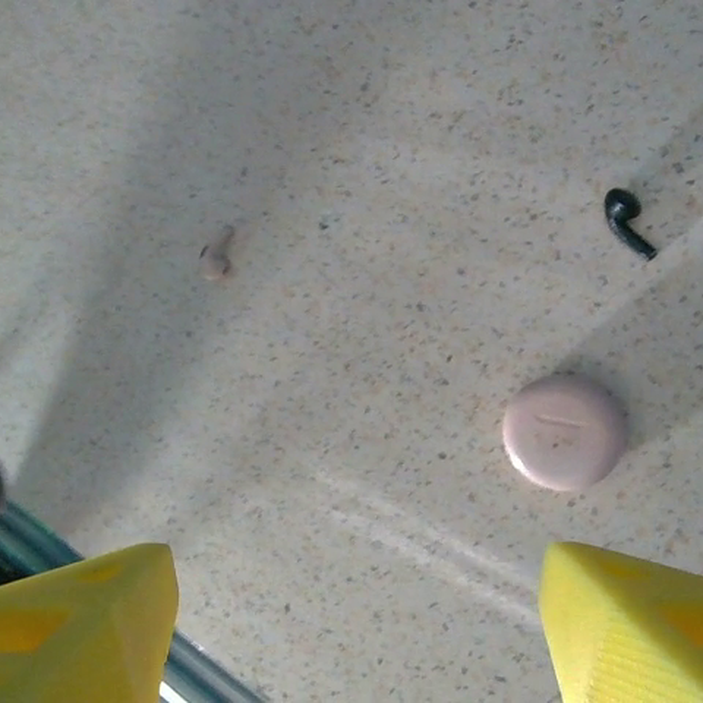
Counting sideways only, which of the pale pink earbud at (217, 261) or the pink round disc sits farther from the left side of the frame? Answer in JSON.
Answer:
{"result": "the pink round disc"}
After a horizontal flip of the image, would the pale pink earbud at (217, 261) sit on the right side of the black earbud at (623, 207)? Answer in JSON.
Answer:
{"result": "yes"}
Rebuilding this photo as paper cutout layers, should the pale pink earbud at (217, 261) be placed behind the black earbud at (623, 207)? Answer in JSON.
Answer:
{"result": "yes"}
Suppose a depth sensor's output is colored so far things are bright and near things are dark. Which of the black earbud at (623, 207) or the pale pink earbud at (217, 261) shows up darker? Answer in JSON.
Answer:
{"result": "the black earbud"}
